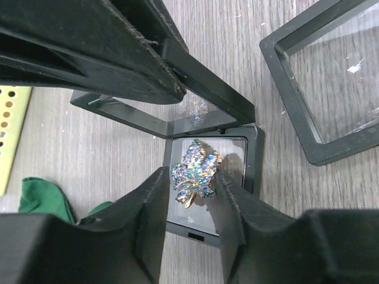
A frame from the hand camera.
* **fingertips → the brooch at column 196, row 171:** 4 millimetres
